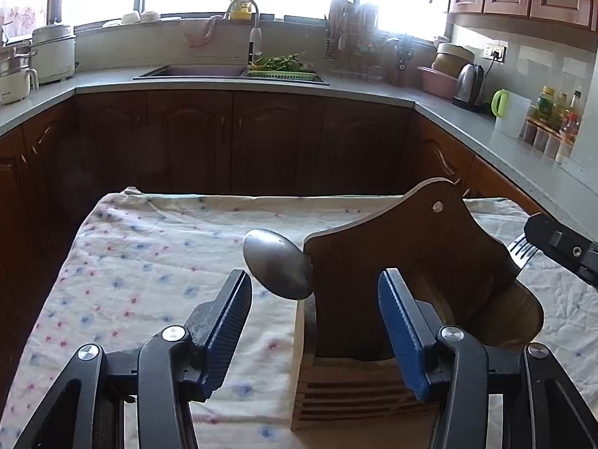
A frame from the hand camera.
- With y growing downward, would a filter keeping objects whose y is greater than the y of the kettle at column 469, row 95 keep the metal spoon at column 281, row 266?
- yes
- If the arm must approach the metal spoon at column 281, row 266 from the side without crossing over the kettle at column 469, row 95 in the image, should it come from the right or left?
- left
- If the aim is to nudge the metal spoon at column 281, row 266 so it ends up further from the kettle at column 469, row 95, should the gripper contact the metal spoon at column 281, row 266 on its right or left side from the camera's perspective?
- right
